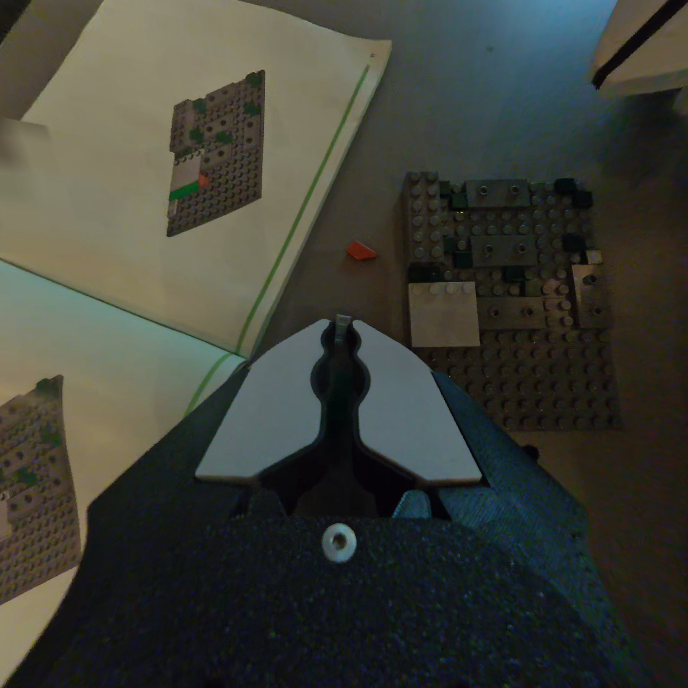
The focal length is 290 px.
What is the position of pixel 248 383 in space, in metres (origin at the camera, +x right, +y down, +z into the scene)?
(-0.029, 0.012, 0.089)

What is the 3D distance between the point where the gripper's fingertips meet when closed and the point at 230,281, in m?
0.062

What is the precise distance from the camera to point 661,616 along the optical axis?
125mm

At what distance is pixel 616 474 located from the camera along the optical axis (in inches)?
5.28

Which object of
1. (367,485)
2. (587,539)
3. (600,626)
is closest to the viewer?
(600,626)

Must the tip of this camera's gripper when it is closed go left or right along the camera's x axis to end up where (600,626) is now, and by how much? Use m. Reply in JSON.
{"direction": "right", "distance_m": 0.040}

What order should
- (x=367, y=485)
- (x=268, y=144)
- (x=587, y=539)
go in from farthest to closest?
(x=268, y=144) > (x=587, y=539) > (x=367, y=485)

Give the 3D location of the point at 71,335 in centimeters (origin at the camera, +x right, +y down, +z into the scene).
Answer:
(-12.1, -0.4, 12.8)

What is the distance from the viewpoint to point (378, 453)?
6.9 cm

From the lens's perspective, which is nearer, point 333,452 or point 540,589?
point 540,589

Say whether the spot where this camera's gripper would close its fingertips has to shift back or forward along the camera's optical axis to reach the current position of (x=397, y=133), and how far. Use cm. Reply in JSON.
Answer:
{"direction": "forward", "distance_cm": 2.1}

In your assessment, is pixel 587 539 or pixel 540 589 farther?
pixel 587 539

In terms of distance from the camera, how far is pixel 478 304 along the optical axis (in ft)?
0.469

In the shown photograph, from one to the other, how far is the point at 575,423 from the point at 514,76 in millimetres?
196

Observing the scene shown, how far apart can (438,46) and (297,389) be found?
0.726 ft

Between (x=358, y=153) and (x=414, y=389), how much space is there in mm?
144

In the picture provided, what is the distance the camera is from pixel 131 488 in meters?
0.060

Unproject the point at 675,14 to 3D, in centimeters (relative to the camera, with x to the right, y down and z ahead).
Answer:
(8.7, -8.6, 7.6)

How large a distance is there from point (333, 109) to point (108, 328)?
166 millimetres

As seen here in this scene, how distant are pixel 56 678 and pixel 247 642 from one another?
23 mm

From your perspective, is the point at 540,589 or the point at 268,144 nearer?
the point at 540,589

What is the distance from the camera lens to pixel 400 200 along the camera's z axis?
15.8 centimetres

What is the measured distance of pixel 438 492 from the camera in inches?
2.43

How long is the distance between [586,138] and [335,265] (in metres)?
0.159

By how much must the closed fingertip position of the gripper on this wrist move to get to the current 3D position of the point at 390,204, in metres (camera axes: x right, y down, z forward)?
(0.027, -0.067, 0.014)

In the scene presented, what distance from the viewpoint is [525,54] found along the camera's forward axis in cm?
17.1

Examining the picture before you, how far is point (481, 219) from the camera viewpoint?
0.152 metres
